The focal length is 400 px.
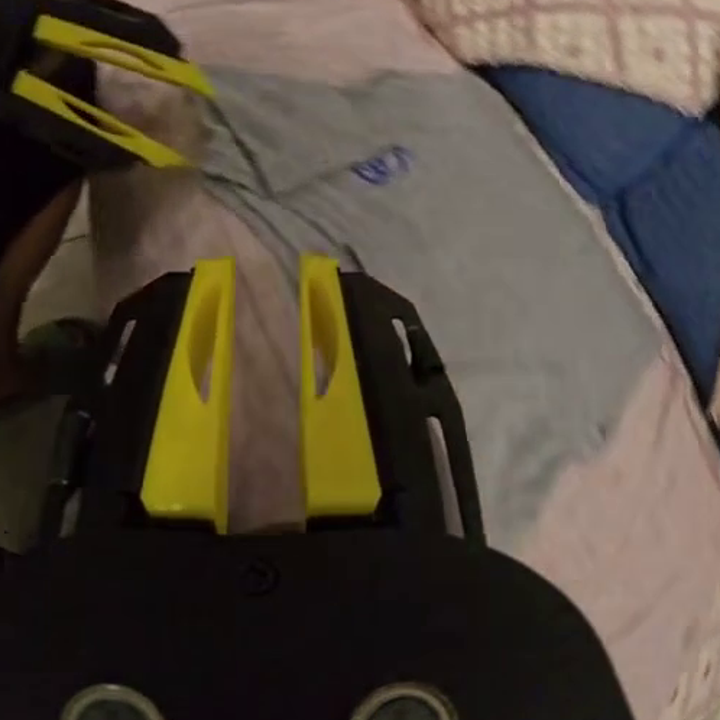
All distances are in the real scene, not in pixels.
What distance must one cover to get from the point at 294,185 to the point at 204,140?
94 mm

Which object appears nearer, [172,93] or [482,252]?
[172,93]

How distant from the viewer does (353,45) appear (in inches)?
19.15

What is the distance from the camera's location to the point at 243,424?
298 mm

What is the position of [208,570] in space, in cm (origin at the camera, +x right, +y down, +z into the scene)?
(-1.9, 3.0, 5.1)

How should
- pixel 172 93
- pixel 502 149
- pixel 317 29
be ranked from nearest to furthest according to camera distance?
pixel 172 93 < pixel 317 29 < pixel 502 149

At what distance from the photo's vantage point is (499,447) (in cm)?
36.2

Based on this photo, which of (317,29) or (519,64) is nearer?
(317,29)

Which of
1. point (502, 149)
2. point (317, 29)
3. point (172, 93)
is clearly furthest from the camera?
point (502, 149)

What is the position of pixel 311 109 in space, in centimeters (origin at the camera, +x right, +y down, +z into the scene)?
(-4.6, -27.1, 38.1)

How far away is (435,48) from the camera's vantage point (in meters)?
0.631

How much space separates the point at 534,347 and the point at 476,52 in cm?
61.0

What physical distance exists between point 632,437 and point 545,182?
414 mm

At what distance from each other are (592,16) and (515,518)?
0.808 m

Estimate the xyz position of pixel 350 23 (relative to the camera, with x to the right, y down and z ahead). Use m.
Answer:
(0.007, -0.546, 0.515)

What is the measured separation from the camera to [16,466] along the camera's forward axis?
1.955ft

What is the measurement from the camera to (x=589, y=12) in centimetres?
50.2

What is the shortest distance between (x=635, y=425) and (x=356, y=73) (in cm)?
61.6

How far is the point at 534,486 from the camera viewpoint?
14.61 inches

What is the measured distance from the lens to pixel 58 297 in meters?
0.711

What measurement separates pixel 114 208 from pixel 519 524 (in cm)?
49.0

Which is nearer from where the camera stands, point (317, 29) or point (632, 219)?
point (317, 29)

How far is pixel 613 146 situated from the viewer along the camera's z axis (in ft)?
1.995
